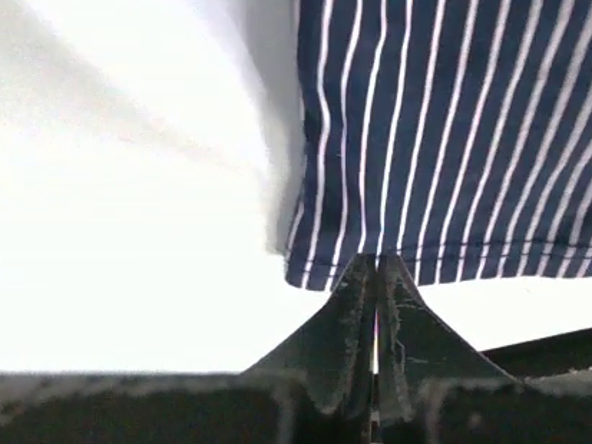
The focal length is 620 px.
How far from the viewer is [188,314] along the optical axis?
8.05 inches

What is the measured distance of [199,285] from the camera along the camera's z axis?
0.630 feet

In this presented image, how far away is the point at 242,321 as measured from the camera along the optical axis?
0.209 m

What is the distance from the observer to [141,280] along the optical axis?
0.189 metres

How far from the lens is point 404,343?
8.9 centimetres

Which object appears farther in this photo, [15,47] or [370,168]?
[370,168]

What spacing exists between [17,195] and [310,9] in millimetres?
88

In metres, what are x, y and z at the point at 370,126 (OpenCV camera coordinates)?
(0.018, -0.022, 0.141)

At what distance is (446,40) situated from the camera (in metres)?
0.122

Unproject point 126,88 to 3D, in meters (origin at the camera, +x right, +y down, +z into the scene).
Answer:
(-0.035, -0.028, 0.133)

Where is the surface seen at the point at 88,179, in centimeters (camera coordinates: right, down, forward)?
(-4.9, -1.0, 15.5)

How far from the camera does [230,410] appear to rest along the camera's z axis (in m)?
0.035

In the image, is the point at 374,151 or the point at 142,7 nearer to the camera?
the point at 142,7

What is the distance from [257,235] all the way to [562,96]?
88 millimetres

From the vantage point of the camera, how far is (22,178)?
0.506ft

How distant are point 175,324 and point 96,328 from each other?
2.4 centimetres

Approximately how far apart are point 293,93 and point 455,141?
0.041m

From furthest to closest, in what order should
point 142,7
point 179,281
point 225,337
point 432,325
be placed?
point 225,337, point 179,281, point 142,7, point 432,325

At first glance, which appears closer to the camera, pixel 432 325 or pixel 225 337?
pixel 432 325

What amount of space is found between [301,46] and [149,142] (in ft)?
0.145

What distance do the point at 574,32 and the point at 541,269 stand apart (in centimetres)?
8.5

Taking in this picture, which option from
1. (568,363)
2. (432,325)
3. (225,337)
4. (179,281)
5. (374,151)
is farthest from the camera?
(568,363)

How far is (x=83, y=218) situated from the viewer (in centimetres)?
16.6
